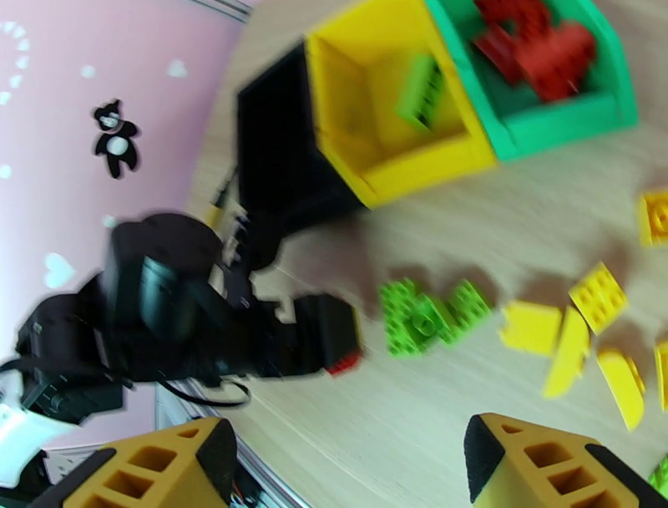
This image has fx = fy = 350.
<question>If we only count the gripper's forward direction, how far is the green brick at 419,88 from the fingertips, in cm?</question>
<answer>24.3 centimeters.</answer>
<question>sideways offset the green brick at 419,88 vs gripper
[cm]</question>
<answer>Right 5.9 centimeters.</answer>
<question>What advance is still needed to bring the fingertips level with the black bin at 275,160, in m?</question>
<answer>0.339 meters.</answer>
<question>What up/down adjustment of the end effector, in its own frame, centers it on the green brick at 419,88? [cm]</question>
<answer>Up 9.4 centimeters.</answer>
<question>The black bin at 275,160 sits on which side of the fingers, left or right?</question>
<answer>Left.</answer>
